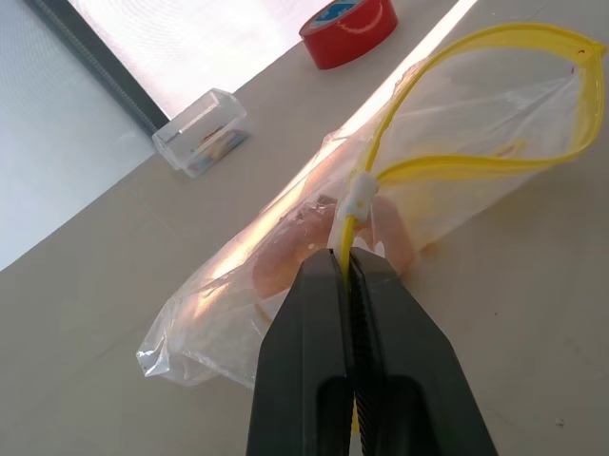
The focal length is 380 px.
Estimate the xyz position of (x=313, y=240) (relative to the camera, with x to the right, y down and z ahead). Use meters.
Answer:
(0.004, 0.004, 0.180)

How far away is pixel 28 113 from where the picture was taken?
0.739 m

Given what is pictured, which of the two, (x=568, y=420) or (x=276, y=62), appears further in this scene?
(x=276, y=62)

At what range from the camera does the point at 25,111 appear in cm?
73.6

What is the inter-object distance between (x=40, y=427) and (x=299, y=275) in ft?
0.883

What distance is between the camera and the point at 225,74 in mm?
826

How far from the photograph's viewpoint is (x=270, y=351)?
0.066 m

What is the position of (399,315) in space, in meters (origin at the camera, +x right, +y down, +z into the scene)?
(0.017, 0.015, 0.069)

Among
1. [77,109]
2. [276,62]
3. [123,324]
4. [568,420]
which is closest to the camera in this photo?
[568,420]

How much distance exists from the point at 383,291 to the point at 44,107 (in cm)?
89.6

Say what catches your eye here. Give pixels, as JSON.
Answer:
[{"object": "clear plastic bag", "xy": [457, 124]}]

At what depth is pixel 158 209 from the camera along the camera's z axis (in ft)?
1.430

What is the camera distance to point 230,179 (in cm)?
38.4

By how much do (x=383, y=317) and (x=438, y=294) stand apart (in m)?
0.097

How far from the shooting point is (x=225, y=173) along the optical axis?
40.3 centimetres

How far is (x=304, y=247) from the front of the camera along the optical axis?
7.12 inches

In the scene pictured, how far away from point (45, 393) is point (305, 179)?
24.9 centimetres

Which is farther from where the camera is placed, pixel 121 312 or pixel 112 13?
pixel 112 13
